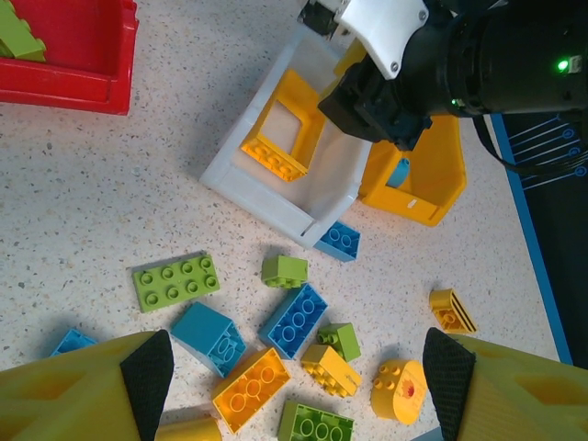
**Question:** Need the closer of the point at (214,399) and the point at (340,195) to the camera.
A) the point at (340,195)
B) the point at (214,399)
**Answer:** B) the point at (214,399)

**Question:** Who's closer to the camera, the point at (585,174) or the point at (66,315)?
A) the point at (66,315)
B) the point at (585,174)
**Answer:** A) the point at (66,315)

**Question:** Which is the more faraway one, the point at (211,201) or the point at (10,229)?
A) the point at (211,201)
B) the point at (10,229)
**Answer:** A) the point at (211,201)

**Question:** What's the as-the-crow-flies distance from the point at (340,195) to the point at (66,315)?
A) 236 mm
B) 121 mm
**Answer:** A) 236 mm

**Question:** Tell me the distance between the point at (585,174) and the point at (423,120).
A) 60 mm
B) 555 mm
C) 265 mm
D) 126 mm
**Answer:** B) 555 mm

